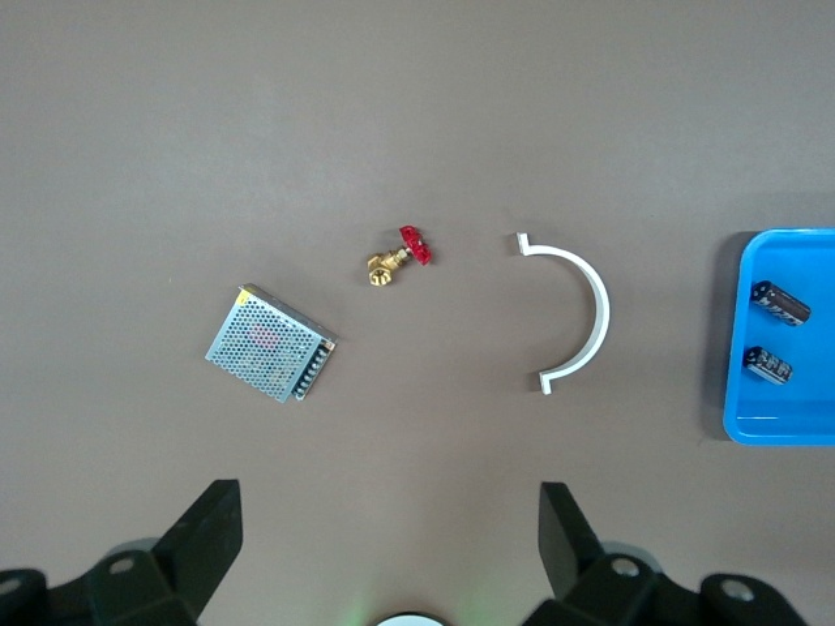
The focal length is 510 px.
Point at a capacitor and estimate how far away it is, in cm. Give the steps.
Position in the image: (766, 294)
Edges: (755, 286), (806, 320)
Span in the image = sqrt((806 - 755)^2 + (320 - 286)^2) = 61 px
Physical span: about 7.0 cm
Depth = focal length * physical span / span in the image = 510 * 7.0 / 61 = 58.5 cm
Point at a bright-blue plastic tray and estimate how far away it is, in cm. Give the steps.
Position in the image: (766, 414)
Edges: (779, 230), (779, 445)
Span in the image = 445 - 230 = 215 px
Physical span: about 26.3 cm
Depth = focal length * physical span / span in the image = 510 * 26.3 / 215 = 62.4 cm
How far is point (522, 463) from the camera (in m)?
0.660
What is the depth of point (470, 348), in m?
0.633
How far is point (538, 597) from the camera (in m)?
0.695
